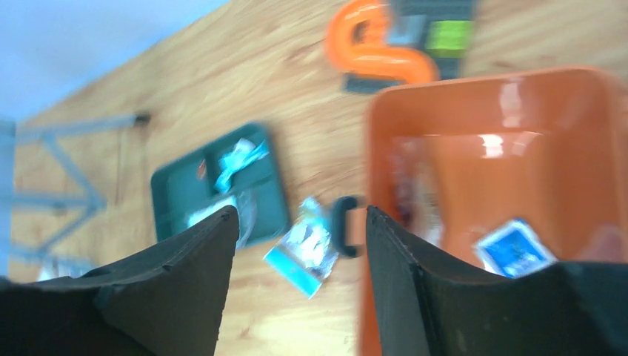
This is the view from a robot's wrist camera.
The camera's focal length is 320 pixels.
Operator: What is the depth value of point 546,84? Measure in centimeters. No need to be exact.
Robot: 22
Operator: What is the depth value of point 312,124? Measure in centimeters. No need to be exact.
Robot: 41
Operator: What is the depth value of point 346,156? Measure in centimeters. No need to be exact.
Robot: 39
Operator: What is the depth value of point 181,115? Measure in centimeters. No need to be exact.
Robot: 52
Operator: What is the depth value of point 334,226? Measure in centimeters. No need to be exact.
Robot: 24
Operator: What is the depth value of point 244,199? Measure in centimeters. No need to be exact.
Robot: 43
